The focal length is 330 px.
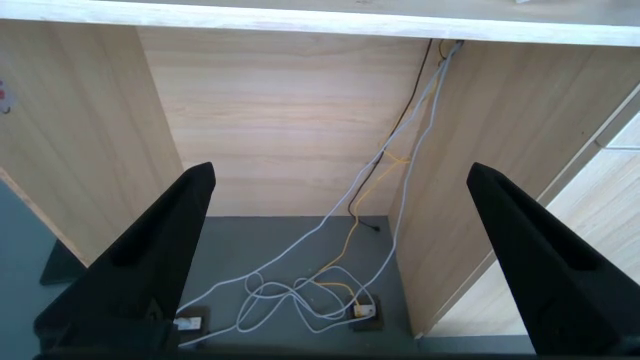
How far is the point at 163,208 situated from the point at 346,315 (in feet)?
3.658

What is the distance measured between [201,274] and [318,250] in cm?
42.3

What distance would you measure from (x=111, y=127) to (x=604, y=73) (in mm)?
819

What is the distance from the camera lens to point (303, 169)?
116.0cm

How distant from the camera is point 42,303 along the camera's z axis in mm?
1040

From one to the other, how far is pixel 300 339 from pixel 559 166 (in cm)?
87.5

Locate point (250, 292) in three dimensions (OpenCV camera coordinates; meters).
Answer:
(-0.244, 0.358, 1.149)

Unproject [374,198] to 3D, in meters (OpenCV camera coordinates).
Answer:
(0.201, 0.041, 1.282)

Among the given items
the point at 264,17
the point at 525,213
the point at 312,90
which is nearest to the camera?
the point at 525,213

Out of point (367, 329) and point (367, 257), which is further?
point (367, 257)

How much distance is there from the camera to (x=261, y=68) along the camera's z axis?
870 millimetres

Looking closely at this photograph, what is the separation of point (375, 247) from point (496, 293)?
535 mm

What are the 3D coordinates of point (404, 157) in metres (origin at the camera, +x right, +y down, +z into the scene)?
(0.276, -0.101, 1.119)

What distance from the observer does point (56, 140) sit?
0.471 meters

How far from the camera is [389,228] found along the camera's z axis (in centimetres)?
132.8

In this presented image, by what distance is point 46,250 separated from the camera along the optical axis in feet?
3.756

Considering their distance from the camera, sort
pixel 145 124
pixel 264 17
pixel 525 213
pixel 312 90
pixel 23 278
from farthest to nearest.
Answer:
pixel 23 278
pixel 312 90
pixel 145 124
pixel 264 17
pixel 525 213

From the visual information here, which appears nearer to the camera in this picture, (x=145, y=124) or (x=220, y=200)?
(x=145, y=124)

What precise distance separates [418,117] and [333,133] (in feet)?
0.846

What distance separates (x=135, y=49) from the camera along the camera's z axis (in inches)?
30.60

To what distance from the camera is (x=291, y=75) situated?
89.0 centimetres

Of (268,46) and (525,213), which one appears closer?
(525,213)

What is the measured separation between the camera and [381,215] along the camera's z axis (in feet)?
4.493
